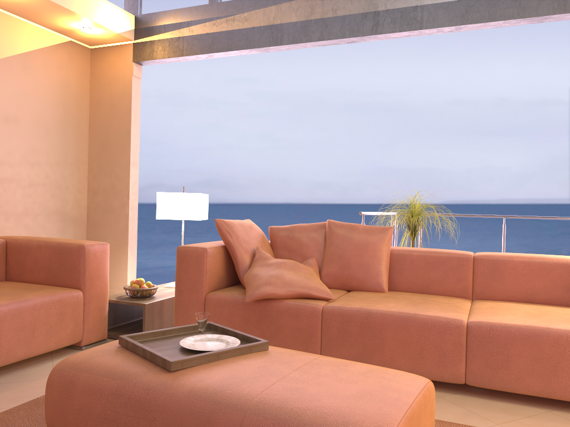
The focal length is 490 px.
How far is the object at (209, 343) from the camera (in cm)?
196.7
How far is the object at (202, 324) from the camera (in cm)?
215.1
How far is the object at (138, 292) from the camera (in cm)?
346.0
